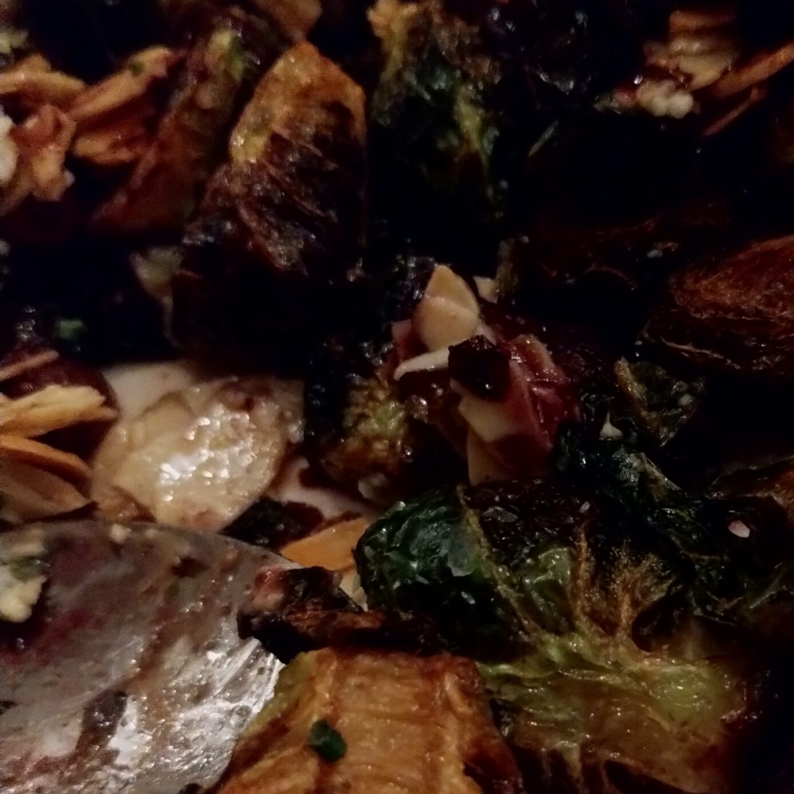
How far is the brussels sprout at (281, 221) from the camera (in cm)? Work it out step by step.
Edge pixels: (348, 74), (219, 356)
True span ≈ 3.7 cm
Span in the image = √((348 − 219)² + (356 − 74)²) = 310 px
Focal length ≈ 1190 px
Depth = focal length × true span / span in the image = 1190 × 3.7 / 310 = 14.2 cm
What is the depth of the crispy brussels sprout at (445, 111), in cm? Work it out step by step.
Edge pixels: (437, 0), (442, 249)
True span ≈ 3.3 cm
Span in the image = √((442 − 437)² + (249 − 0)²) = 249 px
Depth = focal length × true span / span in the image = 1190 × 3.3 / 249 = 15.8 cm
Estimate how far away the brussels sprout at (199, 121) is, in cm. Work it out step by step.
Edge pixels: (255, 15), (126, 237)
True span ≈ 3.2 cm
Span in the image = √((255 − 126)² + (237 − 15)²) = 257 px
Depth = focal length × true span / span in the image = 1190 × 3.2 / 257 = 14.8 cm
